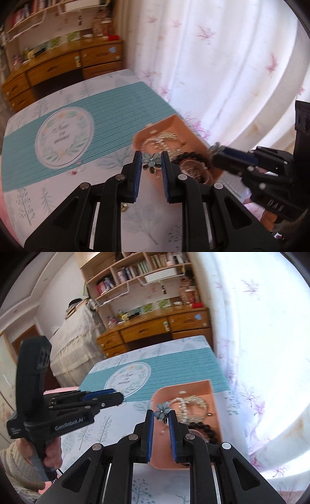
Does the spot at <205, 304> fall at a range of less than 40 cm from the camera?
no
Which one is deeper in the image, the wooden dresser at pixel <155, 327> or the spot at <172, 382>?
the wooden dresser at pixel <155, 327>
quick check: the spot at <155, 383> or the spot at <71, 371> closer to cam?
the spot at <155, 383>
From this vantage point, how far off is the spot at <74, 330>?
115.5 cm
